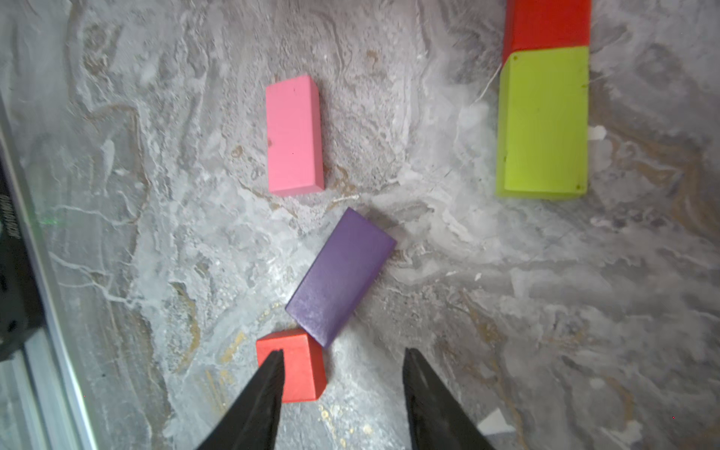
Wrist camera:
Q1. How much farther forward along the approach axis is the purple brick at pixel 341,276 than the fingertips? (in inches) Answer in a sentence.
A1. The remaining forward travel before the fingers are even with the purple brick at pixel 341,276 is 1.5 inches.

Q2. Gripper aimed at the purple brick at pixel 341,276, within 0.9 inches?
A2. yes

